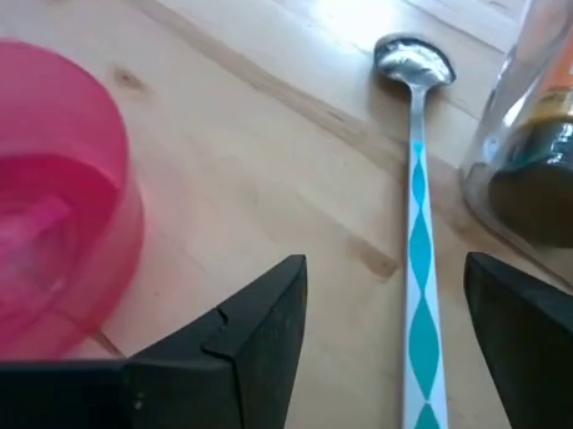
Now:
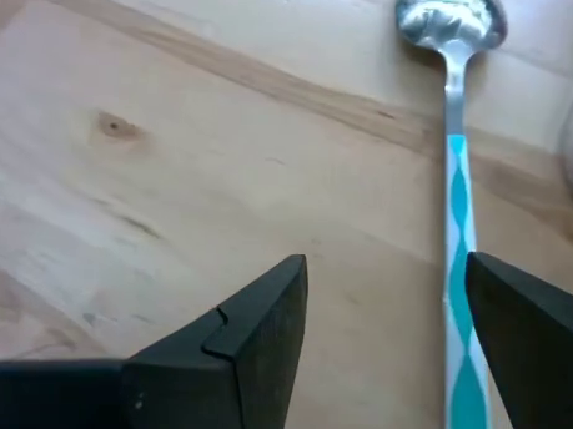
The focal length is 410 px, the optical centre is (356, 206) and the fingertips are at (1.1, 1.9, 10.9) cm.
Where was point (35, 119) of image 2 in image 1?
[65, 57]
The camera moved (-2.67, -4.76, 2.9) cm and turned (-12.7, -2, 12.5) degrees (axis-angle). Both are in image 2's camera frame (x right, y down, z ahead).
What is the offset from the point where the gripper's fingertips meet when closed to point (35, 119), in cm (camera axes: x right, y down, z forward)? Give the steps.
Match in image 1: (65, 57)
Lens distortion: small
With the camera's turn undone = (65, 57) rotated by (12.7, 2, -12.5) degrees = (23, 23)
Shift in y = 23 - 119 = -96 px
Pixels from centre = 23 - 206 = -183 px
Depth = (focal length * move down - pixels from centre * move ahead) / shift = (410 * (-4.76) - (-183) * 2.9) / (-96) = (-1951.6 - (-530.7)) / (-96) = -1420.9 / (-96) = 14.8 cm
Right of the camera ~ -11.8 cm
Down from the camera ~ -3.2 cm
From the fingertips = (right, down, depth) - fingertips = (-11.8, -3.2, 14.8) - (1.1, 1.9, 10.9) = (-12.9, -5.1, 3.9) cm
Between the fingers? no
